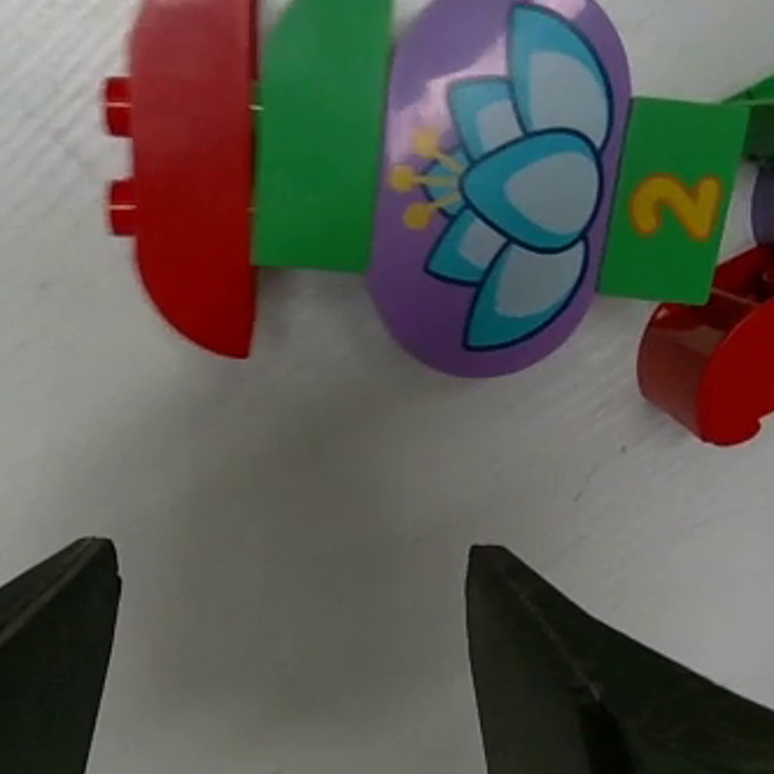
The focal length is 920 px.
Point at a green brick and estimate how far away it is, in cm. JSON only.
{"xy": [681, 148], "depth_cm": 14.5}
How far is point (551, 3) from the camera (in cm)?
13.8
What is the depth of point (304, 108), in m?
0.141
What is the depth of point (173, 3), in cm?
13.5
